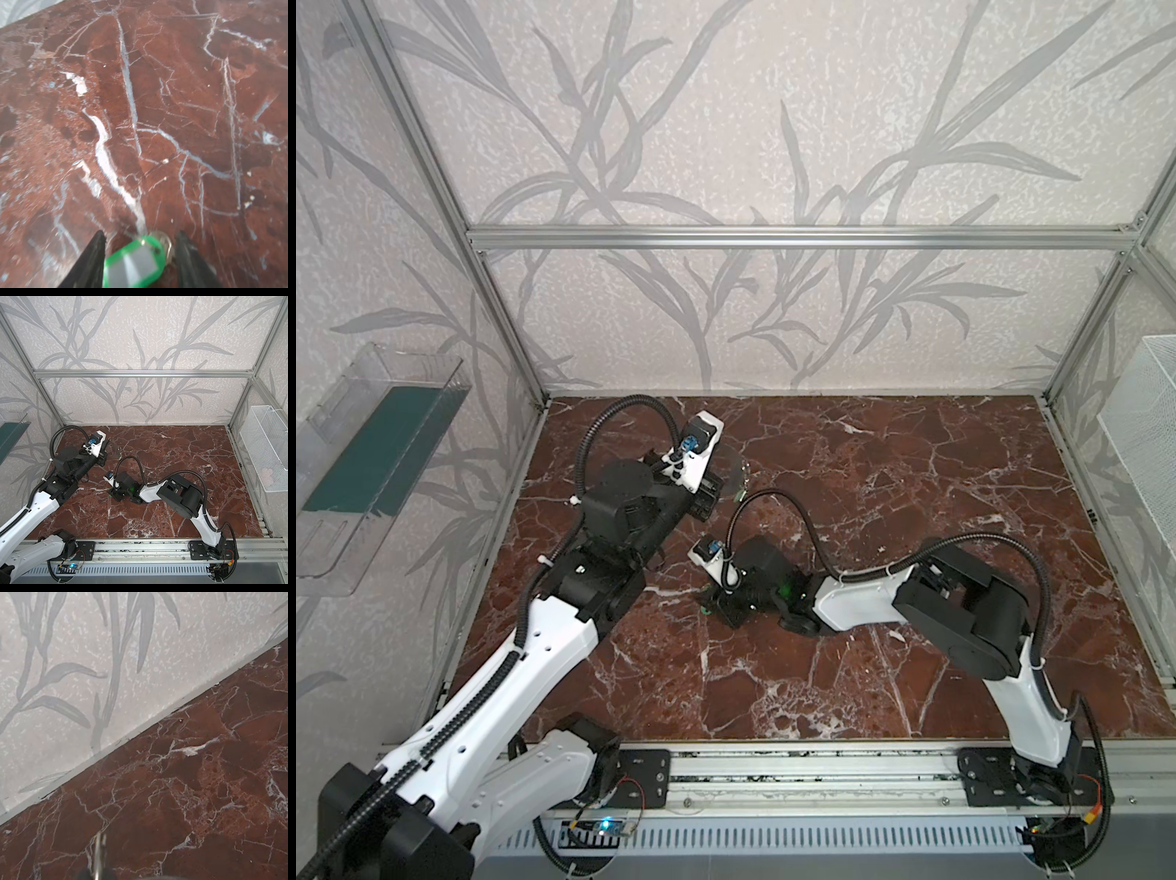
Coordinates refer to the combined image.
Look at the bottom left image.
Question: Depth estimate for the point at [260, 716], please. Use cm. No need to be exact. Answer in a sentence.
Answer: The point at [260, 716] appears at a camera distance of 63 centimetres.

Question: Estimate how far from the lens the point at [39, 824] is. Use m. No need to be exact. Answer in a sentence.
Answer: In camera coordinates, the point at [39, 824] has a depth of 0.55 metres.

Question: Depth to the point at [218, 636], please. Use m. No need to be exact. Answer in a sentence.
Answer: Measured from the camera, the point at [218, 636] is 0.73 metres away.

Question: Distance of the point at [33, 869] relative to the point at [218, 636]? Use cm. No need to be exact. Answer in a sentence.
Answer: The actual distance between the point at [218, 636] and the point at [33, 869] is close to 55 centimetres.

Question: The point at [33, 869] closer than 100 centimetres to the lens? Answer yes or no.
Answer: Yes.

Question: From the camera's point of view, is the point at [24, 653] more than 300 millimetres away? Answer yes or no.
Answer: Yes.

